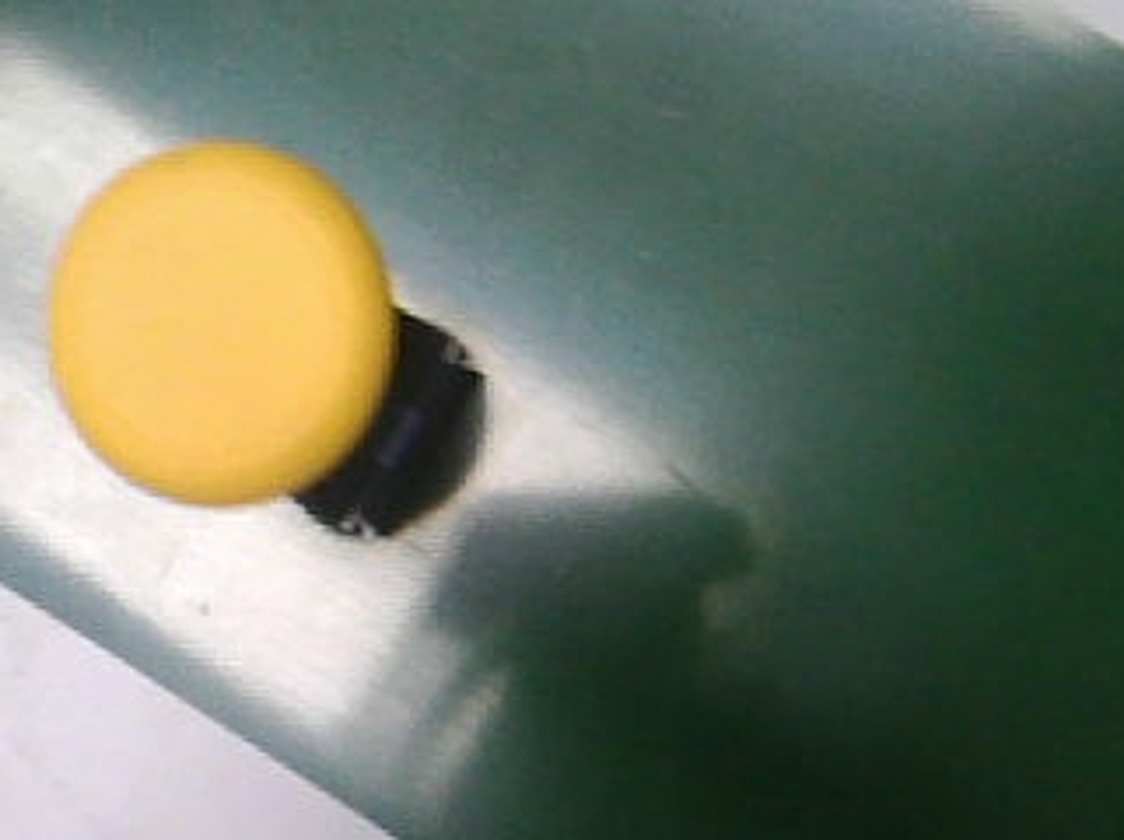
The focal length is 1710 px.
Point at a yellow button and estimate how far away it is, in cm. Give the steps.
Position in the image: (218, 292)
Edge pixels: (222, 145), (222, 502)
Size in the image = 502 - 145 = 357 px
Actual size ≈ 2.9 cm
Distance from the camera = focal length × actual size / size in the image = 1710 × 2.9 / 357 = 13.9 cm
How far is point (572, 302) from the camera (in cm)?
23.5
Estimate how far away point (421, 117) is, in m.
0.235
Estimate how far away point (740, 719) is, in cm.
23.4
